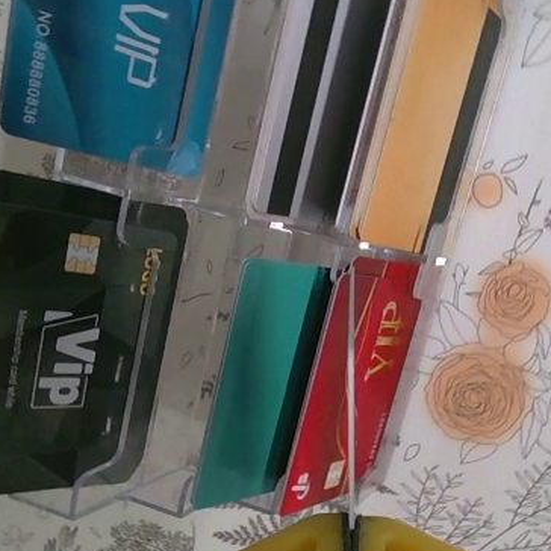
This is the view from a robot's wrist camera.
the teal card at 282,294/the blue VIP card at 100,37 closer to camera: the blue VIP card
d(the blue VIP card at 100,37, the teal card at 282,294): 8.4 cm
the teal card at 282,294 length estimate: 8.2 cm
